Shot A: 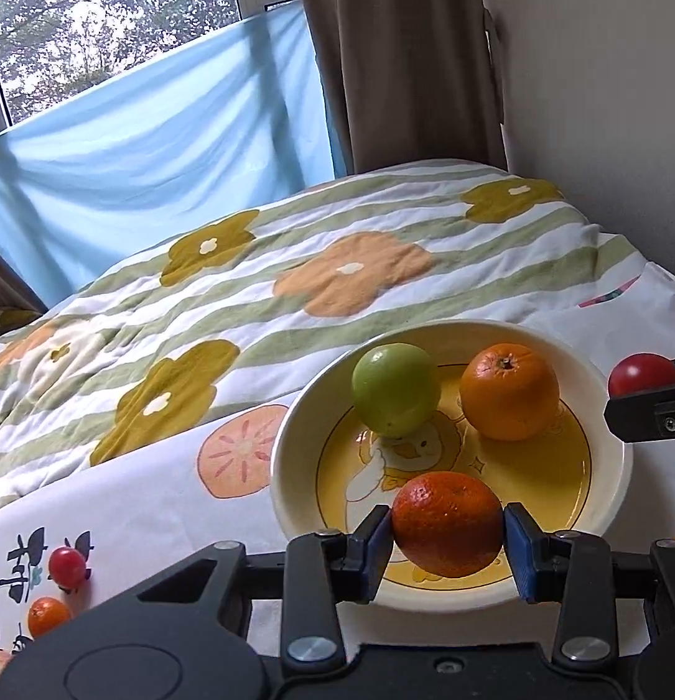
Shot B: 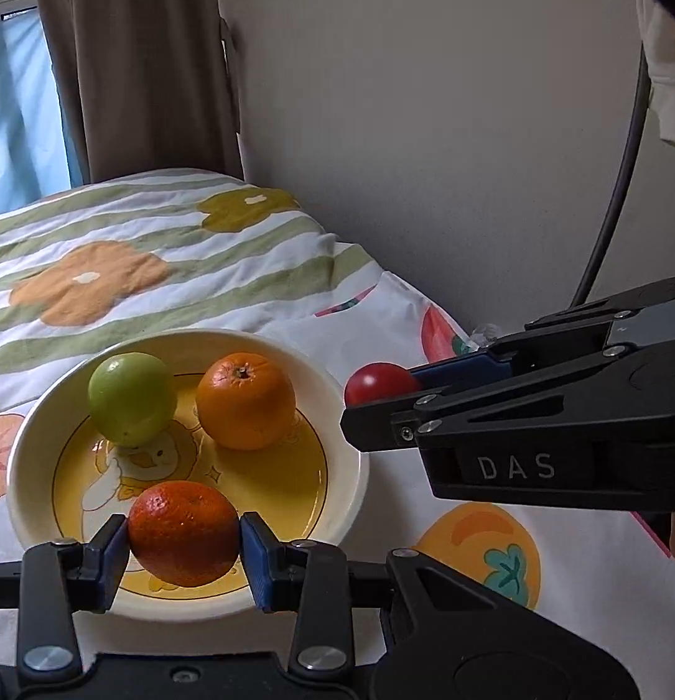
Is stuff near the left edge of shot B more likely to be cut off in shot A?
no
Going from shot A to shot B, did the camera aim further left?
no
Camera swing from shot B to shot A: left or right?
left
